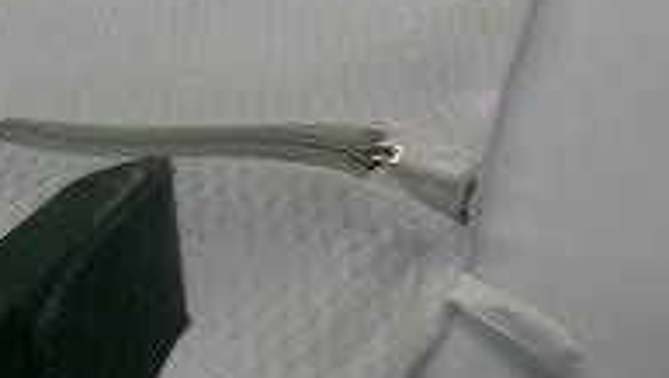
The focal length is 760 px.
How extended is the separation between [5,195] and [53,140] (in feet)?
0.079

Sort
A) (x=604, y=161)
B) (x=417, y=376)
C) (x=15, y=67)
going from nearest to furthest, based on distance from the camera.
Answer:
(x=417, y=376) < (x=604, y=161) < (x=15, y=67)

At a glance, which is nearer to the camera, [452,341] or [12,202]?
[452,341]

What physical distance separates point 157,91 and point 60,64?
0.053 meters

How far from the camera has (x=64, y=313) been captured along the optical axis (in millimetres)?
75

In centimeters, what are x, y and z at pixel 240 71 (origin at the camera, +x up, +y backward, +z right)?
(4.3, -28.4, -3.3)

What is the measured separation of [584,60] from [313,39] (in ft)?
0.338

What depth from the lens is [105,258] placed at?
0.270 feet

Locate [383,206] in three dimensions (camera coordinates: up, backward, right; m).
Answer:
(-0.005, -0.215, 0.015)

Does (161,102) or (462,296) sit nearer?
(462,296)

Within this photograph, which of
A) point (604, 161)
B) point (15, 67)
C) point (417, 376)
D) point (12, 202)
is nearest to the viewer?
point (417, 376)

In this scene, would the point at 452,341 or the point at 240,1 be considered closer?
the point at 452,341

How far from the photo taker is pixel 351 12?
0.989ft

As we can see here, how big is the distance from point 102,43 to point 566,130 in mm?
194

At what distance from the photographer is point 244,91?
0.897 feet

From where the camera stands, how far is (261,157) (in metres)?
0.242

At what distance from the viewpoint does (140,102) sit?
28.1cm

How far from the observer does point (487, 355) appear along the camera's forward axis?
171mm

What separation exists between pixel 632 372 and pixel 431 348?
0.150 ft

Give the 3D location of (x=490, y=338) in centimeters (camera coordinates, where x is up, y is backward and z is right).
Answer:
(-3.5, -17.5, 3.7)

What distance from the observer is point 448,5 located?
0.292 m

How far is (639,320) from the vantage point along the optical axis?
0.549ft

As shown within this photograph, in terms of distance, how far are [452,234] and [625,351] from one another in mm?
56
